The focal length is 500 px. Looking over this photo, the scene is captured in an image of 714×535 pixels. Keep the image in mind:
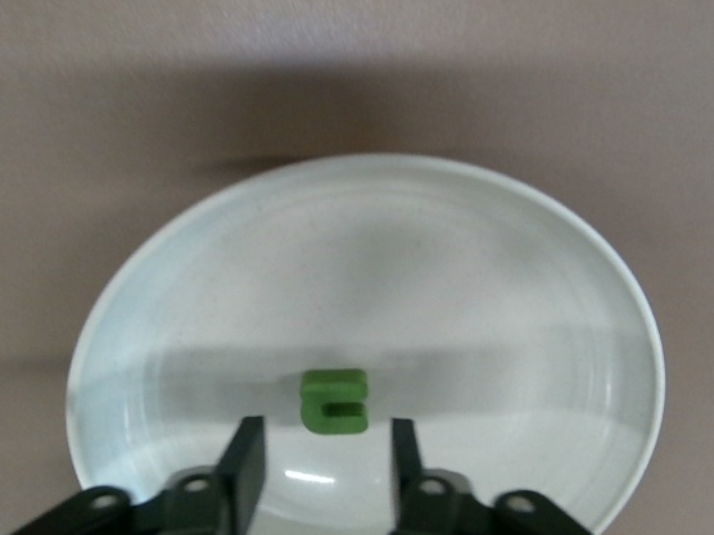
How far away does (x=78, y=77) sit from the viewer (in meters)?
0.144

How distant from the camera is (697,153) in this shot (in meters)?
0.160

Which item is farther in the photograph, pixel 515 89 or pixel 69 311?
pixel 69 311

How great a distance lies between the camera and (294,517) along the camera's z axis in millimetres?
203

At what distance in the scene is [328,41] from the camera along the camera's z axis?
0.470 ft

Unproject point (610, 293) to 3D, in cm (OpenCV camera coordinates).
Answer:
(8.1, 0.8, 15.7)

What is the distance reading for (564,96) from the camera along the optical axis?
15.2 cm

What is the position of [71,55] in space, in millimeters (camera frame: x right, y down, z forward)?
(-82, -61, 142)

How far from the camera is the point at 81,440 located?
16.0 cm

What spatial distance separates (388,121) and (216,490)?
11.2cm

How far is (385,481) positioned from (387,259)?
0.315 ft

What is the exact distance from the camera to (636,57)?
0.148 m

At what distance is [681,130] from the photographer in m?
0.157

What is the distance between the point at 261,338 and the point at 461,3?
0.122 meters

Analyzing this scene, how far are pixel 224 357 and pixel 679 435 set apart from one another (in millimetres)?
189

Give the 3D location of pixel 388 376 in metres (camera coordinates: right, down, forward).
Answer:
(0.011, 0.040, 0.181)

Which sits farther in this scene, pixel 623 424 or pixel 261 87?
pixel 623 424

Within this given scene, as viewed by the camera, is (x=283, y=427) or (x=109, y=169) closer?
(x=109, y=169)

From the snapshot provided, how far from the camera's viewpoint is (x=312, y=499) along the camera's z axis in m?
0.201

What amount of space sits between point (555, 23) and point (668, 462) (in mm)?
186
